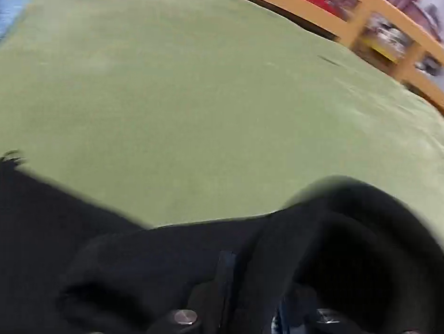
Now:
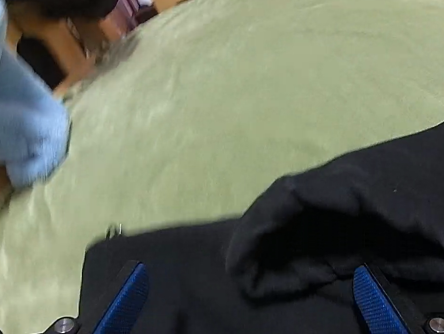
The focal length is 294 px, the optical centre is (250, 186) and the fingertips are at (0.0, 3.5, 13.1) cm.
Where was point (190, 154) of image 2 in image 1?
[103, 127]
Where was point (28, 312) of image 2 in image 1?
out of view
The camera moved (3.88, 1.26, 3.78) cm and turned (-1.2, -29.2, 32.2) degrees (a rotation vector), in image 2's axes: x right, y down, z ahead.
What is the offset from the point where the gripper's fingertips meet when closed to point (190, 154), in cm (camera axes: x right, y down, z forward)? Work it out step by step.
Same point in image 1: (103, 127)
Lens distortion: too large to triangulate
Estimated depth ≈ 27.4 cm
Right of the camera = (x - centre x) · depth / focal length = (190 - 250) · 27.4 / 294 = -5.6 cm
Down from the camera = (y - centre y) · depth / focal length = (154 - 186) · 27.4 / 294 = -3.0 cm
Offset = (right, down, depth) - fingertips = (-5.6, -3.0, 27.4) - (0.0, 3.5, 13.1) = (-5.6, -6.5, 14.3) cm
Between the fingers? no
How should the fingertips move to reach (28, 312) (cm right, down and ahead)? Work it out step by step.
Same point in image 1: out of view, so can't triangulate
Estimated depth ≈ 20.4 cm
Right of the camera ≈ -21.6 cm
Down from the camera ≈ 12.3 cm
Offset = (right, down, depth) - fingertips = (-21.6, 12.3, 20.4) - (0.0, 3.5, 13.1) = (-21.6, 8.8, 7.3) cm
Between the fingers? no
